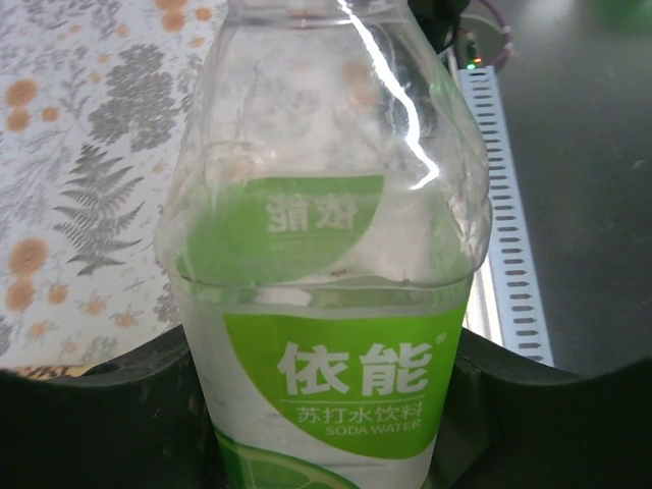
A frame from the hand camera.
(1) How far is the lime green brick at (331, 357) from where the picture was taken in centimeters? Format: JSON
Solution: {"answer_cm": null}
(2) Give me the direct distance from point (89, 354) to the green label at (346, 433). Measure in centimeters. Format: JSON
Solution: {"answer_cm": 37.8}
